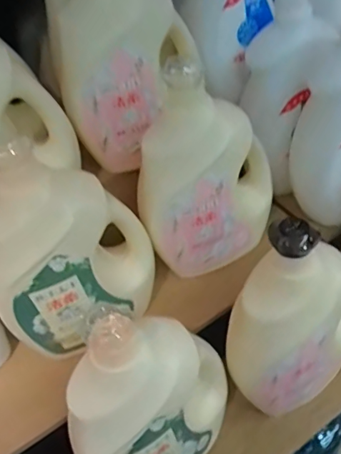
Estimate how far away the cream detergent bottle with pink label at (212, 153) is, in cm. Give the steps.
Endpoints: (181, 56), (181, 277)
True size ≈ 34.5 cm
Size in pixels = 277 - 56 = 221 px
Focal length ≈ 480 px
Depth = focal length * true size / size in pixels = 480 * 34.5 / 221 = 74.9 cm
